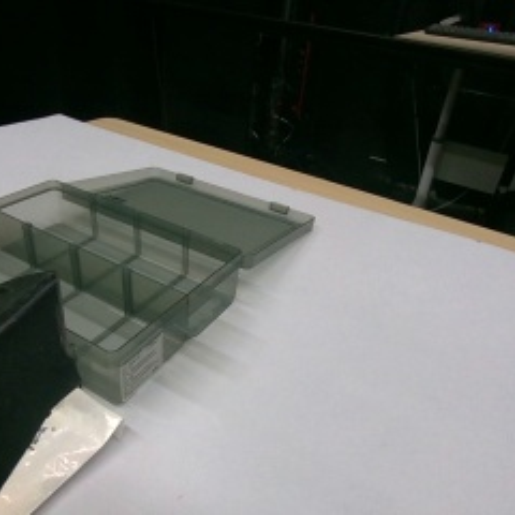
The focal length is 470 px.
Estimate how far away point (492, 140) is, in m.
1.72
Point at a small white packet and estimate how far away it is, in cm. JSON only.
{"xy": [78, 428], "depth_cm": 23.4}
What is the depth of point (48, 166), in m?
0.53
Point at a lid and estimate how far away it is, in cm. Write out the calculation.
Location: (252, 224)
Edge pixels: (81, 180), (287, 243)
Size in the image = √((287 - 81)² + (243 - 180)²) = 215 px
Real size ≈ 20.6 cm
Depth = focal length × real size / size in the image = 470 × 20.6 / 215 = 45.0 cm
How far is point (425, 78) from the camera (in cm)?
175.7
